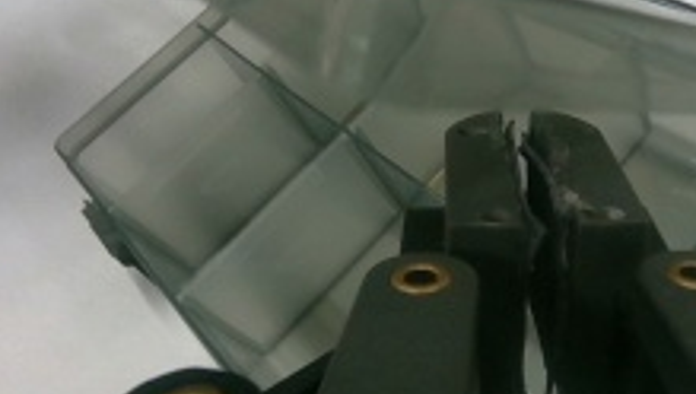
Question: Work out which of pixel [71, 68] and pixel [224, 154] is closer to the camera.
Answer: pixel [224, 154]

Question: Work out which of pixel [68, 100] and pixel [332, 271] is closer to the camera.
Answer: pixel [332, 271]

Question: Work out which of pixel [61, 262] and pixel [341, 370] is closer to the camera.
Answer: pixel [341, 370]

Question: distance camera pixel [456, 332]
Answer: around 6.7 cm

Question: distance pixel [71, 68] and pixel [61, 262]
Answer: around 12.4 cm

